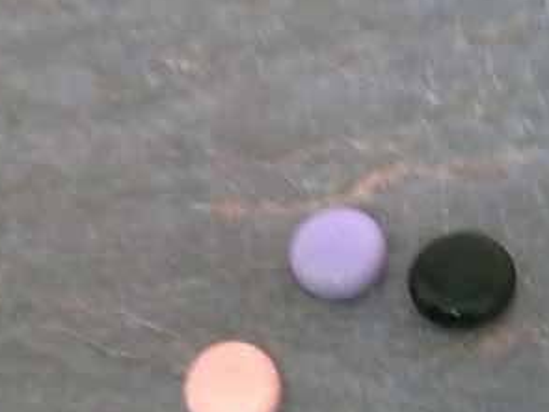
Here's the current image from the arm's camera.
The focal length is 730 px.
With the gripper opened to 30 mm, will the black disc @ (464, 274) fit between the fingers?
Nope.
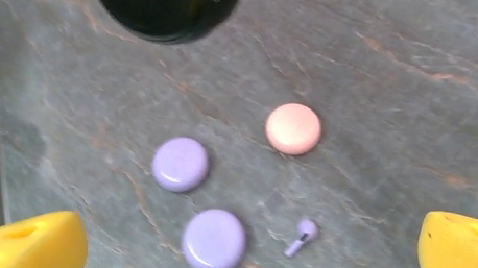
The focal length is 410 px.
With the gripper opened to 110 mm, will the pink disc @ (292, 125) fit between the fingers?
Yep.
